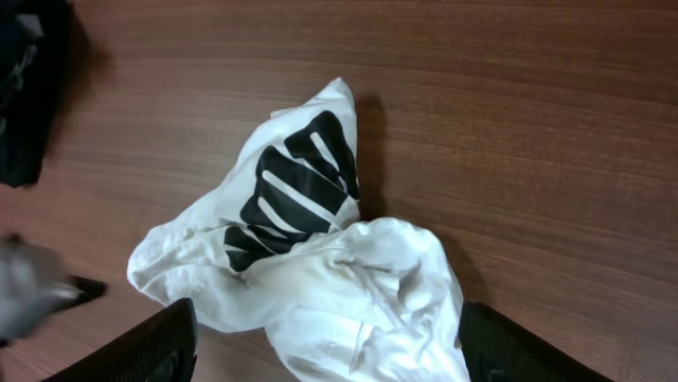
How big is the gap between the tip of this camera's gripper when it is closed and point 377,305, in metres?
0.18

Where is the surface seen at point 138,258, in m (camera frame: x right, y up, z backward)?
(-0.214, -0.074, -0.369)

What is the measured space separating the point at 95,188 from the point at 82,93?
0.14 metres

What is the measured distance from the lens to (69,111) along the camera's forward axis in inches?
18.59

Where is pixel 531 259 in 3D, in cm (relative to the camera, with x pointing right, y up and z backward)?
(15.3, -5.4, -26.7)

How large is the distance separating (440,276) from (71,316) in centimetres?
46.0

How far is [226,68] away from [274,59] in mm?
63

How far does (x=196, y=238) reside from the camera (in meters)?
0.35

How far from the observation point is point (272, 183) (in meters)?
0.29

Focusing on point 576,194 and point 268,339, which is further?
point 268,339

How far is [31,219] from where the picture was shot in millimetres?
478

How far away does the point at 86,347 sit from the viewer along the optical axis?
16.51 inches

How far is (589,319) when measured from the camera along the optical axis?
251 millimetres

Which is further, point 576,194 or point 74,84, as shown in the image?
point 74,84

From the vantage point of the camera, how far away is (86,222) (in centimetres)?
44.0

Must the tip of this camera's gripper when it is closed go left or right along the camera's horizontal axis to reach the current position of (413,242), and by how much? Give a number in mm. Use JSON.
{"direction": "right", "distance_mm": 62}

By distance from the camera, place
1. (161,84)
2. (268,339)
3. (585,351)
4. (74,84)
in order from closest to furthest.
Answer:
(585,351) < (268,339) < (161,84) < (74,84)

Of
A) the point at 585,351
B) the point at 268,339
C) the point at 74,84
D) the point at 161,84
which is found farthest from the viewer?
the point at 74,84

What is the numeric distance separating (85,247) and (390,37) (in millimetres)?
446

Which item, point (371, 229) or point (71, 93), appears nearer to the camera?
point (371, 229)

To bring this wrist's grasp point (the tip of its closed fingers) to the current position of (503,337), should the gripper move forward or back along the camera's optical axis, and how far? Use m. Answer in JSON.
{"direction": "back", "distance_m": 0.022}

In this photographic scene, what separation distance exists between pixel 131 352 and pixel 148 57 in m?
0.46

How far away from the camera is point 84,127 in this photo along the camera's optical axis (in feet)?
1.50

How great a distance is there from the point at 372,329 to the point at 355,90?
0.707 ft

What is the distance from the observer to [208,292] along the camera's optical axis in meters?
0.33

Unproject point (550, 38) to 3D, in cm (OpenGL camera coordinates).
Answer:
(17.5, 12.3, -27.7)

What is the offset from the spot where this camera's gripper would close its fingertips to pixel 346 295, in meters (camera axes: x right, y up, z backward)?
(0.009, -0.049, -0.180)
